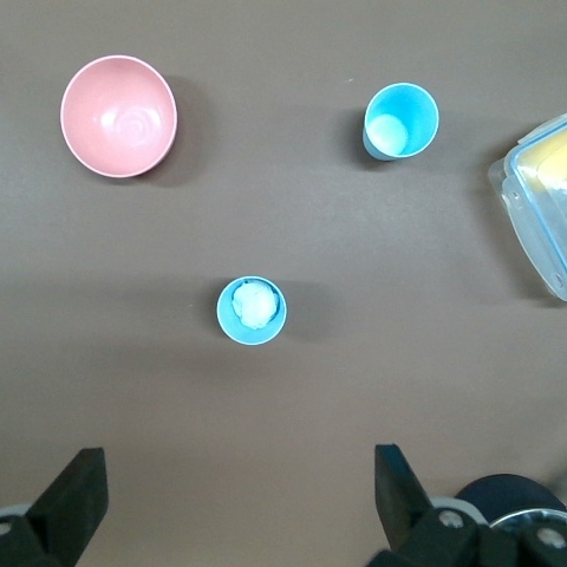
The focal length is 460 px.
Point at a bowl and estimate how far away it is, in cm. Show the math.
Location: (118, 112)
Endpoints: (118, 54), (118, 177)
Size in the image = 177 - 54 = 123 px
True size: about 13.7 cm
Distance from the camera = focal length * true size / size in the image = 460 * 13.7 / 123 = 51.2 cm
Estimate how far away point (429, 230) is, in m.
0.564
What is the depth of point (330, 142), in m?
0.558
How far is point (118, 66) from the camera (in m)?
0.523
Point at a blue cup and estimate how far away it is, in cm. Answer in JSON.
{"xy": [402, 118], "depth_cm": 54.0}
